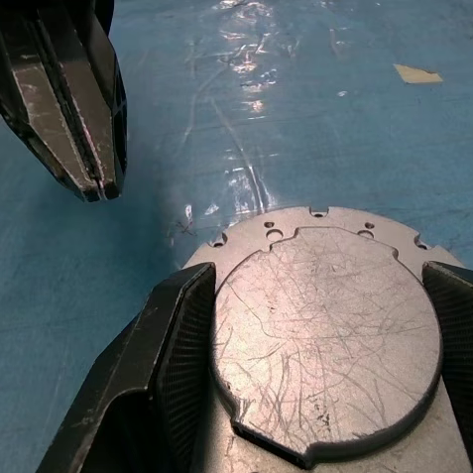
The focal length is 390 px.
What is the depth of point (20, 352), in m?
0.14
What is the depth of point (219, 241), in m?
0.12
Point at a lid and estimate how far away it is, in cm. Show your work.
Pixel: (324, 332)
Edges: (220, 378), (426, 296)
Span in pixels = √((426 - 220)² + (378 - 296)²) = 222 px
Real span ≈ 5.1 cm
Distance from the camera = focal length × real span / span in pixels = 390 × 5.1 / 222 = 9.0 cm
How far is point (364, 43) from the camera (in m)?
0.29
